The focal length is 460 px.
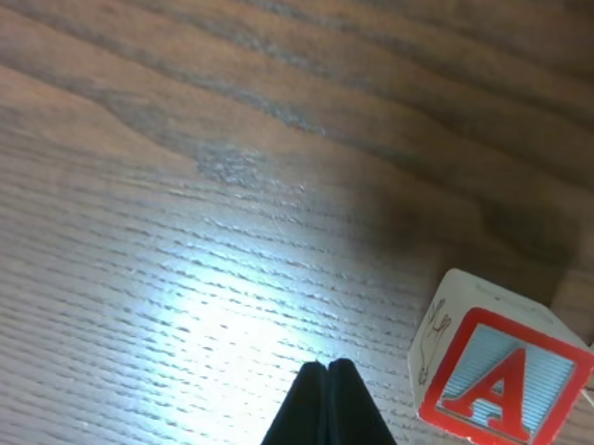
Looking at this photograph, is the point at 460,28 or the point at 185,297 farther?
the point at 185,297

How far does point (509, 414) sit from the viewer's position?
93 millimetres

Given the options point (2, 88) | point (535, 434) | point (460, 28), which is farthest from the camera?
point (2, 88)

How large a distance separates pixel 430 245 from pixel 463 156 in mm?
25

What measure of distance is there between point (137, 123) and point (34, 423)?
10.6 cm

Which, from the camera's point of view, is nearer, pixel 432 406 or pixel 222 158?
pixel 432 406

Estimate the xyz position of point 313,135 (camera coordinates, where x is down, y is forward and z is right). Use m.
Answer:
(-0.023, 0.123, 0.005)

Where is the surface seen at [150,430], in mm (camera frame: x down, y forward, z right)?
(67, 146, -47)

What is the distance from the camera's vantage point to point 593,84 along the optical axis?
0.358ft

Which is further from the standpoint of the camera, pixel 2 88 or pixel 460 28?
pixel 2 88

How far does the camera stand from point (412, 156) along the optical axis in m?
0.119

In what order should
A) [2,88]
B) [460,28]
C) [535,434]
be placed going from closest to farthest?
[535,434] < [460,28] < [2,88]

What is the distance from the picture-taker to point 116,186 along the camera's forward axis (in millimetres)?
134

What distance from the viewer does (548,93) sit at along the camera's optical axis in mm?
111

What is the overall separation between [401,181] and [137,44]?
0.081 m

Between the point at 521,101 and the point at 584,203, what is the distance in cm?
3.1

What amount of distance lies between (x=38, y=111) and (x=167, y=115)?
0.039 meters

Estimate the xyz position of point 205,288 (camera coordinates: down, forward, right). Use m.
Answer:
(0.020, 0.135, -0.027)

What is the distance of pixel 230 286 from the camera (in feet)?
0.439

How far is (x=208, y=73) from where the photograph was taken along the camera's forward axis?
125 millimetres

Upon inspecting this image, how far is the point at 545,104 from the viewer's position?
0.366 ft

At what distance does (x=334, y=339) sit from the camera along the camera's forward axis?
0.429 feet
